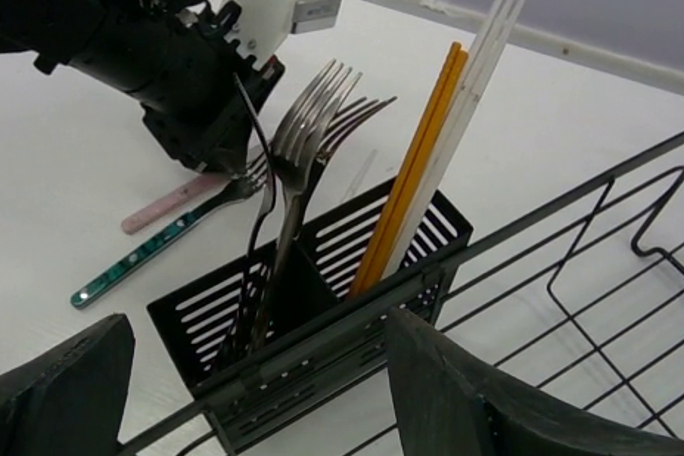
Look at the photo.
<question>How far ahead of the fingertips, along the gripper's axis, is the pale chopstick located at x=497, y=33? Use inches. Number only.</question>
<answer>6.0</answer>
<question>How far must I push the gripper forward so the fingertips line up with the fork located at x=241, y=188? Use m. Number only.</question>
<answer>0.271</answer>
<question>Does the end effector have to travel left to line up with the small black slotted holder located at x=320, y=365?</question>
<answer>no</answer>
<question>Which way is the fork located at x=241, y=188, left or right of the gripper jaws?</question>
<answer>left</answer>
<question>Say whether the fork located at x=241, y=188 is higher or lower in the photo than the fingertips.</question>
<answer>higher</answer>
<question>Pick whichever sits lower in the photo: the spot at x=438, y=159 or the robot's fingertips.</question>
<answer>the robot's fingertips</answer>
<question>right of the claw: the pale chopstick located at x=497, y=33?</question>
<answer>yes</answer>
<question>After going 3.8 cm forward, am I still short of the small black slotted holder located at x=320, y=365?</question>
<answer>yes</answer>
